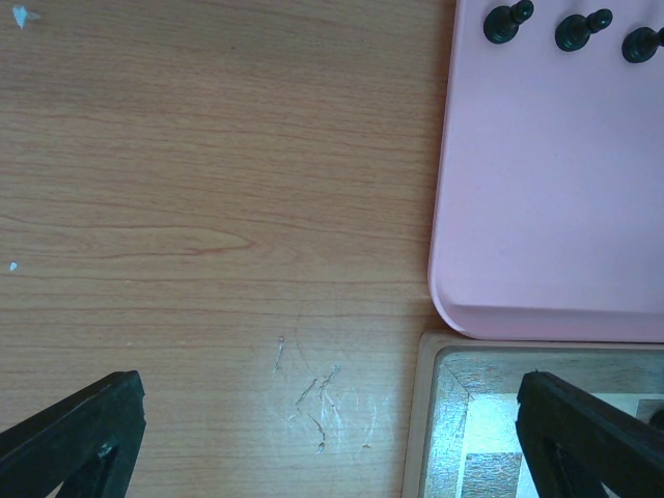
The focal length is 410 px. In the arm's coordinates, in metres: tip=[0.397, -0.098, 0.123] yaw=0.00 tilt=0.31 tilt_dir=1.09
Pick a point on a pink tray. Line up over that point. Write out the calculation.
Pink tray: at (547, 244)
Going straight down, the gripper lands at: (299, 286)
Offset right in the image ≈ 0.130 m
Offset up in the image ≈ 0.019 m
Image right, in the arm's axes = (cos(yaw), sin(yaw)) = (cos(0.00), sin(0.00)) = (1.000, 0.000)
Image up, in the arm's axes = (-sin(yaw), cos(yaw)) = (0.000, 1.000)
Move = offset right × image right + offset up × image up = 0.130 × (1.000, 0.000) + 0.019 × (0.000, 1.000) = (0.130, 0.019) m
Target = tip + move = (0.397, -0.098) + (0.130, 0.019) = (0.527, -0.079) m
Length of the move = √(0.130² + 0.019²) = 0.131 m
Lined up already (within 0.02 m)? 0.131 ≥ 0.02, so no
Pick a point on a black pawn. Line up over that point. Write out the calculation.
Black pawn: at (503, 21)
Going straight down, the gripper lands at: (299, 286)
Offset right in the image ≈ 0.092 m
Offset up in the image ≈ 0.122 m
Image right, in the arm's axes = (cos(yaw), sin(yaw)) = (cos(0.00), sin(0.00)) = (1.000, 0.000)
Image up, in the arm's axes = (-sin(yaw), cos(yaw)) = (0.000, 1.000)
Move = offset right × image right + offset up × image up = 0.092 × (1.000, 0.000) + 0.122 × (0.000, 1.000) = (0.092, 0.122) m
Target = tip + move = (0.397, -0.098) + (0.092, 0.122) = (0.489, 0.024) m
Length of the move = √(0.092² + 0.122²) = 0.153 m
Lined up already (within 0.02 m)? 0.153 ≥ 0.02, so no
